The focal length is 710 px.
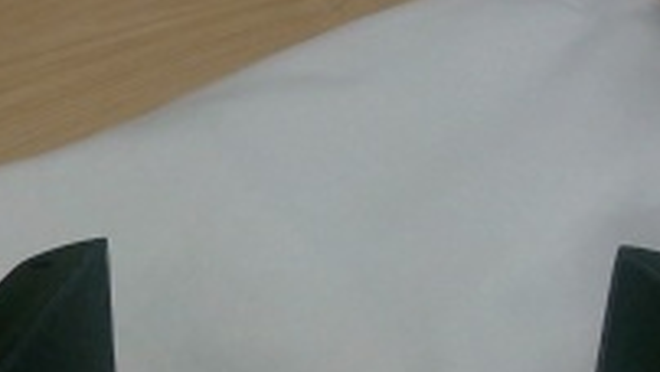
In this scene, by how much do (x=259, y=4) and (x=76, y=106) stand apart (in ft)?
0.345

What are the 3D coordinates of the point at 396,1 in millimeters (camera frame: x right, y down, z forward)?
(30, -85, 336)

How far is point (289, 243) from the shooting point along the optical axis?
192mm

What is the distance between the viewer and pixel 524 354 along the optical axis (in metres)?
0.184

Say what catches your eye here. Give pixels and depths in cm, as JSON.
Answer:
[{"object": "cloth", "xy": [413, 213], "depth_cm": 20.8}]

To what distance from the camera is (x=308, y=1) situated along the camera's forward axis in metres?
0.320

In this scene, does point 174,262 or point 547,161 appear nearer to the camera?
point 174,262

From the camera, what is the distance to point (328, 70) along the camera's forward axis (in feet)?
0.794

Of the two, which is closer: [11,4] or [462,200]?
[462,200]

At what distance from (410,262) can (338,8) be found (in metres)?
0.160

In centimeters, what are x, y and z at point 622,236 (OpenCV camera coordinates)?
(9.0, 1.6, 22.3)

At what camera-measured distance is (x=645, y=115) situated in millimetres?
279

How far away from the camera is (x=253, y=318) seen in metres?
0.175

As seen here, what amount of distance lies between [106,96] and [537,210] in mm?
148

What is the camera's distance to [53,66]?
0.823ft

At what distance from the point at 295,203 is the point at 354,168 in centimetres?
2.3

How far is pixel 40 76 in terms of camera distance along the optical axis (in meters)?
0.245

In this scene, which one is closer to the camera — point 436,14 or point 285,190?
point 285,190
